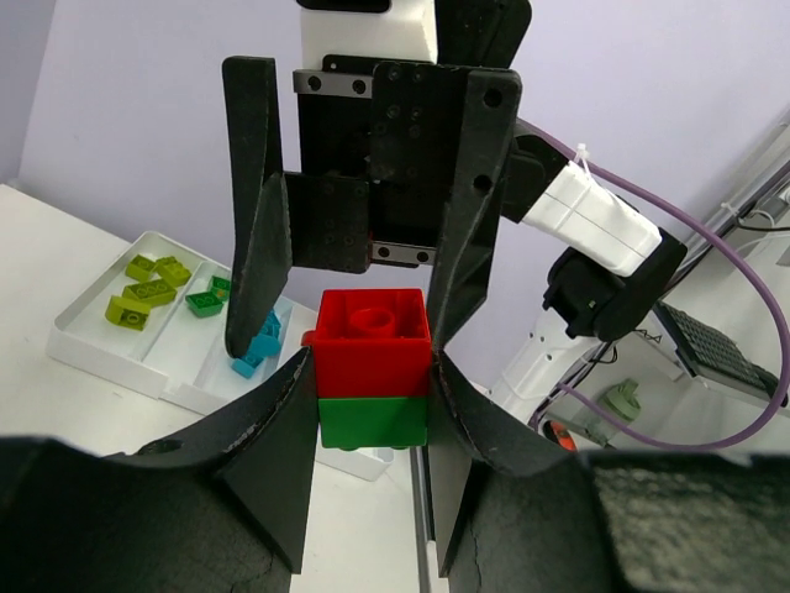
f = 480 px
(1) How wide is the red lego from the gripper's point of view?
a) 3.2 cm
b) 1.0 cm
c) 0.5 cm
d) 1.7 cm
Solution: a)
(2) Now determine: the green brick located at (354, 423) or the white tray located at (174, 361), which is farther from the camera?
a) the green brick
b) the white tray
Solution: b)
